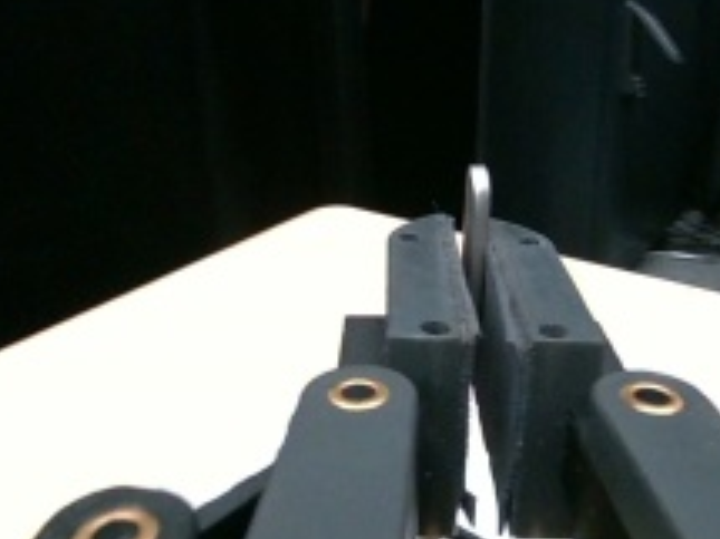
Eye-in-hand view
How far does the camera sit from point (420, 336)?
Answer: 0.076 m
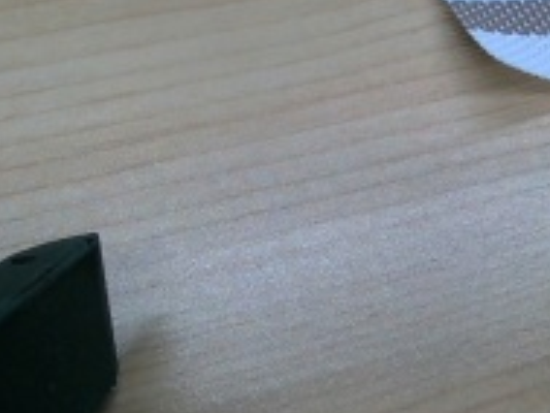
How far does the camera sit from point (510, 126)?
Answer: 0.113 m
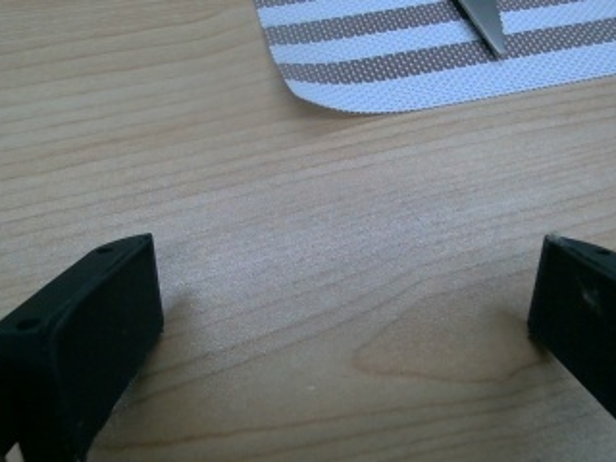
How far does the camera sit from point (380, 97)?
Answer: 0.131 m
